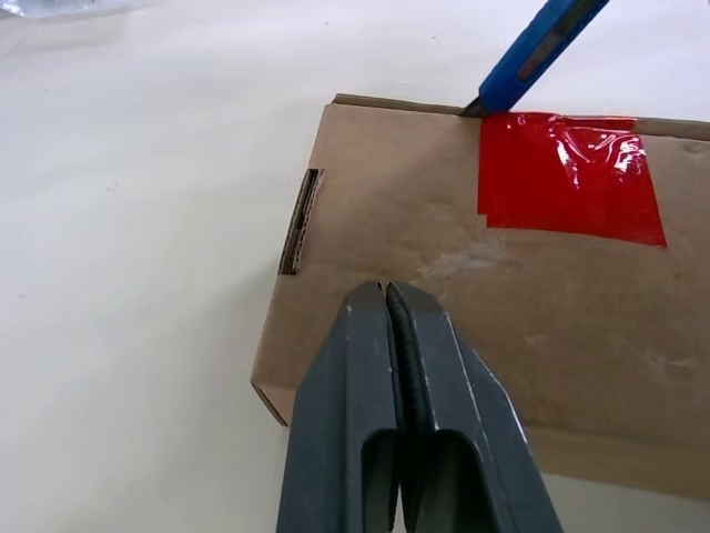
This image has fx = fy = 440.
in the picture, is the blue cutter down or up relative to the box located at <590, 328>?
up
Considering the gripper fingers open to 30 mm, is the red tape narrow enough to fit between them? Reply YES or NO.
NO
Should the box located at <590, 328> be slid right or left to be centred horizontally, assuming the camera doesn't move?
left
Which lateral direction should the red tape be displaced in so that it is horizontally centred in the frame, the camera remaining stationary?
left
